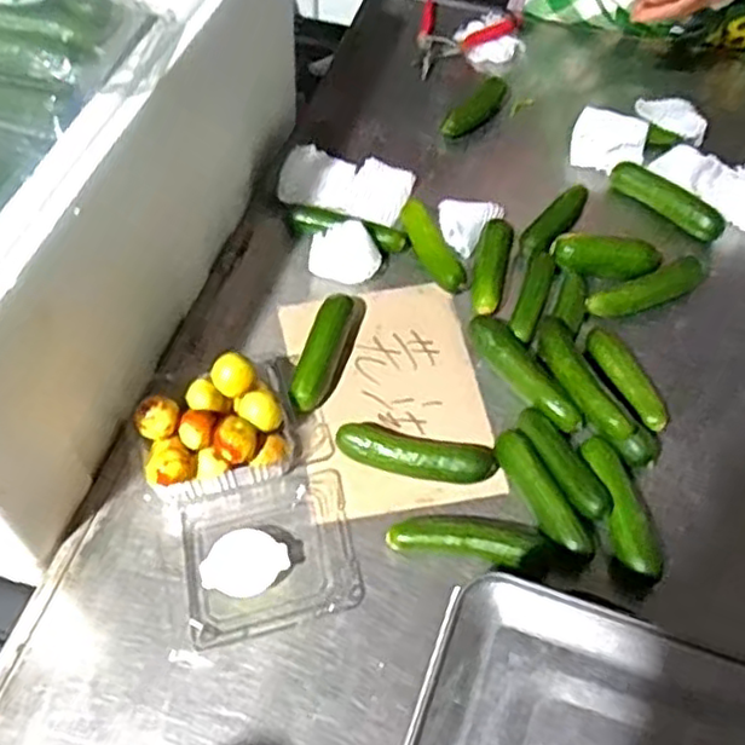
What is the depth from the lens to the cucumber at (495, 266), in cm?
77.7
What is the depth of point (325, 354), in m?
0.71
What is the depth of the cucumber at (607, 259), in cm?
78.7
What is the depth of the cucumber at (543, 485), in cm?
63.2
